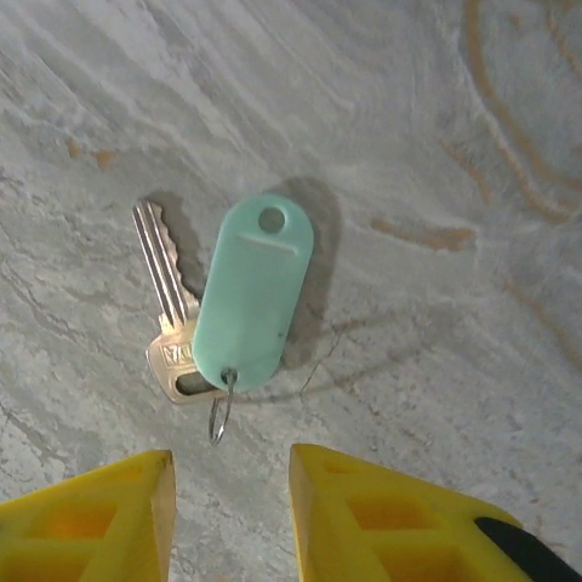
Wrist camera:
After img = np.fliplr(img), which side of the pale metal key located at x=170, y=352 is the teal-green tag located at x=264, y=245 on, left or right?
(A) left
(B) right

(A) left

In a top-to-bottom list of what's in the photo, would the teal-green tag located at x=264, y=245 be placed ahead of the pale metal key located at x=170, y=352?
(A) yes
(B) no

(A) yes

Which way could the teal-green tag located at x=264, y=245 slide in the image and risk hitting the pale metal key located at x=170, y=352, left or right?
(A) left
(B) right

(A) left

